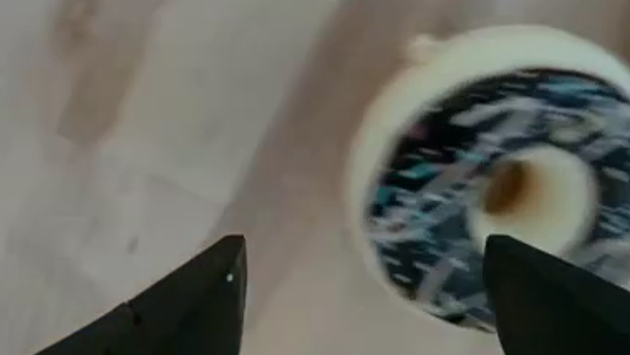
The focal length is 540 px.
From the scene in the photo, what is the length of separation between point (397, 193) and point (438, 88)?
2.6cm

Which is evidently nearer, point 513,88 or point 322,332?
point 513,88

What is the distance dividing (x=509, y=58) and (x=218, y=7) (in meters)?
0.073

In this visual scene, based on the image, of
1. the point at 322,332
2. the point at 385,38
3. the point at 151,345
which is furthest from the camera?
the point at 322,332

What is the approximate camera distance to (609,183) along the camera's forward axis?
13.4 centimetres

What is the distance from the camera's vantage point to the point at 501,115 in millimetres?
124

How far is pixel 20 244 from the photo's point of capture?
0.499 ft

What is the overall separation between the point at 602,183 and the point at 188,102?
10.9 cm

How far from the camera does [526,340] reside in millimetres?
90

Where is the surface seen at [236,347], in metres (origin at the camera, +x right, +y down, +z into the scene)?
(-0.014, 0.031, 0.098)

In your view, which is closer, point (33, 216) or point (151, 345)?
point (151, 345)

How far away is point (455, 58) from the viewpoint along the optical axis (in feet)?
0.403

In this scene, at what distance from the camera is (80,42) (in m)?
0.134

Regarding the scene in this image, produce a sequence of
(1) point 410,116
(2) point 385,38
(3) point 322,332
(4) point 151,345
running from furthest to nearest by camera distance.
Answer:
(3) point 322,332 > (2) point 385,38 > (1) point 410,116 > (4) point 151,345

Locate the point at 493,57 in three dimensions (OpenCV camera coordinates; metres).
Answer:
(0.041, -0.027, 0.121)

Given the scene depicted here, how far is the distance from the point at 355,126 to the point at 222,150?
0.038 m

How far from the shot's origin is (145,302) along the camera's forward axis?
7.6cm

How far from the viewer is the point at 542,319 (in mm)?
85

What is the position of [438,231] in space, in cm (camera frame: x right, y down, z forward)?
(3.1, 1.3, 13.5)

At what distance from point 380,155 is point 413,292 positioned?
41 mm

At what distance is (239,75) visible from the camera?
5.65 inches

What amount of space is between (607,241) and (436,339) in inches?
2.79

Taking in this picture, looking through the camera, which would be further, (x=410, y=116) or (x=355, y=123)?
(x=355, y=123)
